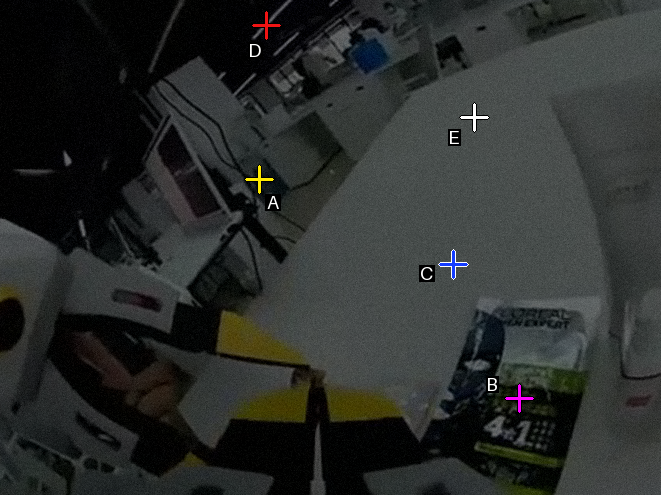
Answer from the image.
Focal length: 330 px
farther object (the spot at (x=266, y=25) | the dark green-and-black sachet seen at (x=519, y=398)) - the spot at (x=266, y=25)
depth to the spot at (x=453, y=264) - 0.35 metres
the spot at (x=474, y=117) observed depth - 0.60 metres
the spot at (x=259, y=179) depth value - 3.76 metres
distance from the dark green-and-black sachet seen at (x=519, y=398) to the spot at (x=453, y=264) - 0.18 metres
